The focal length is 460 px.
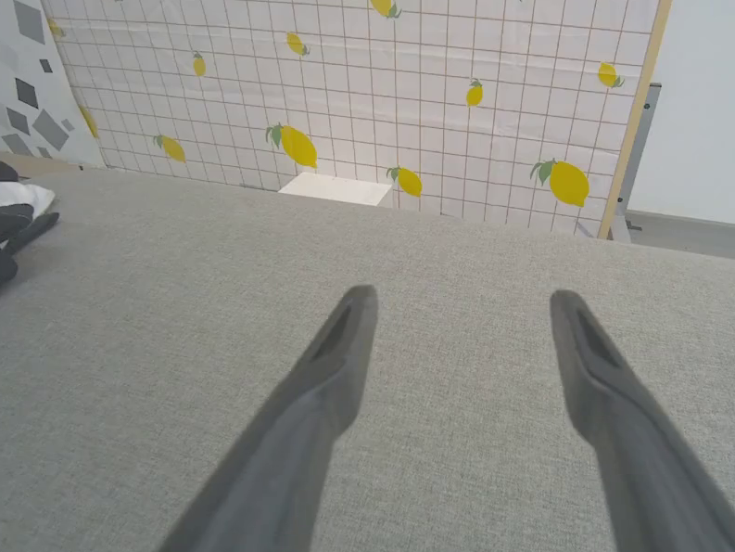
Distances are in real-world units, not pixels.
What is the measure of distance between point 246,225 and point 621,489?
412 mm

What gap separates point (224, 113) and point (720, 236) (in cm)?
119.6

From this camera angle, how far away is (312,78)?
36.79 inches

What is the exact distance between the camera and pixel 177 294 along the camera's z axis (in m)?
0.355

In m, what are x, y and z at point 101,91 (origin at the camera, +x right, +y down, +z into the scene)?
(-0.624, -0.438, 1.159)

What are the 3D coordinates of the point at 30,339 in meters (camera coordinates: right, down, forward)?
(-0.215, 0.040, 0.327)

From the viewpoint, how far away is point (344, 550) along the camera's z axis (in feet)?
0.663

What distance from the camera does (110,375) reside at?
0.968ft

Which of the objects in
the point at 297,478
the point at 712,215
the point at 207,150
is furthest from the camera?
the point at 207,150

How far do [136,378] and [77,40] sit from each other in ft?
3.689

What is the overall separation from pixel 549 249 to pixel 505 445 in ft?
0.704

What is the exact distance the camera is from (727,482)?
0.200m

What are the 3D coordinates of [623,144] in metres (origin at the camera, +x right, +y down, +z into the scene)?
(0.467, -0.242, 0.764)

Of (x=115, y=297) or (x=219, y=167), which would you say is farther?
(x=219, y=167)

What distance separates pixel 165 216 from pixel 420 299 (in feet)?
0.907

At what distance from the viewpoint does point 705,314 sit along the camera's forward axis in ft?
0.991

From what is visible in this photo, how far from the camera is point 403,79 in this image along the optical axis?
863 millimetres

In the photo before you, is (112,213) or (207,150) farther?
(207,150)

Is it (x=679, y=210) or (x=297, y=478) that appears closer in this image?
(x=297, y=478)

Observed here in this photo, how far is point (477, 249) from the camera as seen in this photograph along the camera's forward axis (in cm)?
39.1

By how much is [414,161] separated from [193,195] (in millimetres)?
544

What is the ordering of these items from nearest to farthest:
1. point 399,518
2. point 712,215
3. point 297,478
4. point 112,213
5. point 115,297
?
point 297,478
point 399,518
point 115,297
point 112,213
point 712,215

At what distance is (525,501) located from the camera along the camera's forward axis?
0.206 meters
